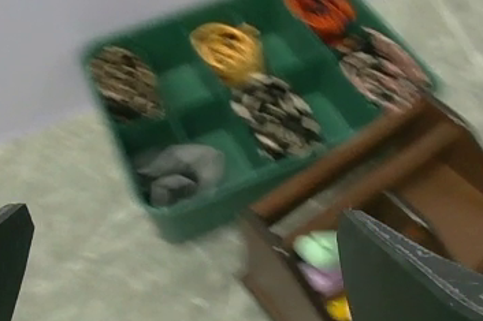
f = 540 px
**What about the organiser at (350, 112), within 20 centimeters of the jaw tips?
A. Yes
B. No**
B.

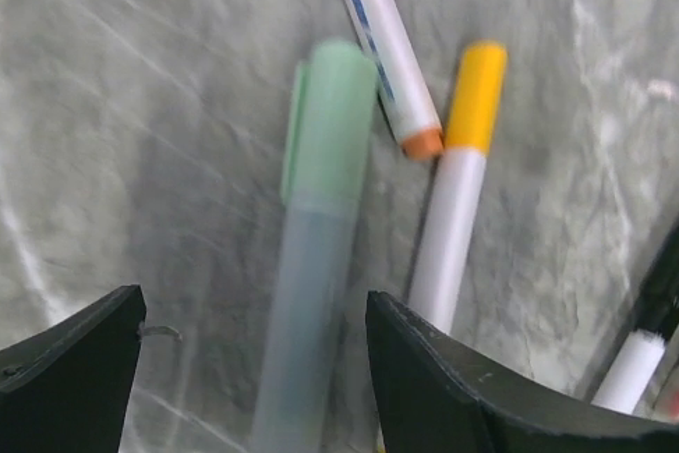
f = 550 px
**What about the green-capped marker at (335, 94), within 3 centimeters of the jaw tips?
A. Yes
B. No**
B.

